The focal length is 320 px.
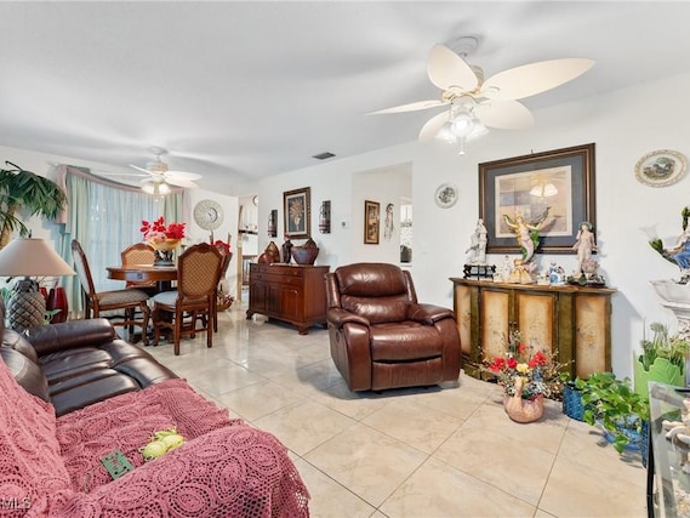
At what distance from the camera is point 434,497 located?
1423 millimetres

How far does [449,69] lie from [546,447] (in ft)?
6.74

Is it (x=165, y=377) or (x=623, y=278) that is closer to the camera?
(x=165, y=377)

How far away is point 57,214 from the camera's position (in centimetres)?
404

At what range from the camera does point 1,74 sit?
2178 mm

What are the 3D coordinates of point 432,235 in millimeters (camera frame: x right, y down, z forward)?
(938, -249, 3513)

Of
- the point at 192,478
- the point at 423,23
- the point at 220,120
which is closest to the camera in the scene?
the point at 192,478

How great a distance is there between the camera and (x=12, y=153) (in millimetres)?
3793

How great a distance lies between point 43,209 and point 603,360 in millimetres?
5857

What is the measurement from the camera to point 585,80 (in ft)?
7.85

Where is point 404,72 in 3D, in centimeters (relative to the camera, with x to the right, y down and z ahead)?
(40, -127, 219)

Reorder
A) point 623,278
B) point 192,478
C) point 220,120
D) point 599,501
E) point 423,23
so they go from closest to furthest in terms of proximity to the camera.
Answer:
point 192,478 < point 599,501 < point 423,23 < point 623,278 < point 220,120

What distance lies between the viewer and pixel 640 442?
1.71 metres

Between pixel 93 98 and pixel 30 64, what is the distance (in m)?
0.48

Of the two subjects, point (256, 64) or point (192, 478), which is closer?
point (192, 478)

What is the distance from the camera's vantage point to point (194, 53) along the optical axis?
6.55 feet

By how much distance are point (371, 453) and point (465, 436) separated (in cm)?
58

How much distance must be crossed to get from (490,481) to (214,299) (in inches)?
120

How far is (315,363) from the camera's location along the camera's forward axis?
10.0ft

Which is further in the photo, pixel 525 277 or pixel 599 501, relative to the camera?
pixel 525 277

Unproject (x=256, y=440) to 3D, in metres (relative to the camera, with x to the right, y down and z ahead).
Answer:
(-0.20, 0.41, 0.71)

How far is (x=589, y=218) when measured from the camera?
8.59 ft

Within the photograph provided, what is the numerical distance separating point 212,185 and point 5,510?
19.7 ft
